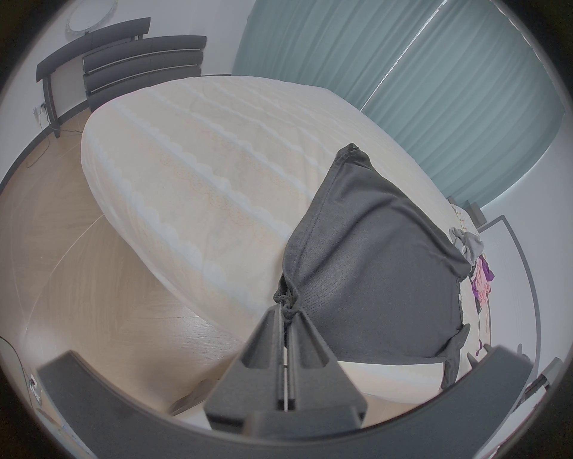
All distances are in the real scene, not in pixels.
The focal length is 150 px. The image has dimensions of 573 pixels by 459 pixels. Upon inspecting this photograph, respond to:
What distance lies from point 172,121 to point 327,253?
0.29m

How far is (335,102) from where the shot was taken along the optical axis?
0.71 meters

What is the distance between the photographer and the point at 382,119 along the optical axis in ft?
3.65

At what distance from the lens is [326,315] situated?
0.13 m

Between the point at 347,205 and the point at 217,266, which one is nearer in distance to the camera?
the point at 217,266

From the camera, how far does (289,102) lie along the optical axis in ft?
1.26

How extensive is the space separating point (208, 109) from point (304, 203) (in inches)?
9.72

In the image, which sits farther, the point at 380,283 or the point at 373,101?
the point at 373,101

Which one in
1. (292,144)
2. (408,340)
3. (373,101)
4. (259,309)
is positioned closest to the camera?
(259,309)

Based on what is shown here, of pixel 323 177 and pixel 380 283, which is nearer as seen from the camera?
pixel 380 283

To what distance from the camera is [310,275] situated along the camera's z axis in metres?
0.14

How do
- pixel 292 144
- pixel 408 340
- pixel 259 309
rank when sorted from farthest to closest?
pixel 292 144, pixel 408 340, pixel 259 309

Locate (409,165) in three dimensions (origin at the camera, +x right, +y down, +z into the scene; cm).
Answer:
(67.1, -34.5, 66.6)

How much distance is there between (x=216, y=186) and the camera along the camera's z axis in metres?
0.16

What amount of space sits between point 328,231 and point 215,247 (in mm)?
115

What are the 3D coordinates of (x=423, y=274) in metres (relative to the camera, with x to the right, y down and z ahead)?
(0.247, 0.081, 0.214)

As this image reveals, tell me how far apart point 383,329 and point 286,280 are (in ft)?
0.47

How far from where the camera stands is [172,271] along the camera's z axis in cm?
13.0

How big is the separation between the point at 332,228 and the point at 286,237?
54mm

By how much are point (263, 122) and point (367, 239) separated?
0.894ft

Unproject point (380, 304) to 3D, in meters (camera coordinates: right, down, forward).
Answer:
(0.115, 0.091, 0.158)

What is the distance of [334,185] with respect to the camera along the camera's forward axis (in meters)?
0.22

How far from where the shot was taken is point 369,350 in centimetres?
12.9
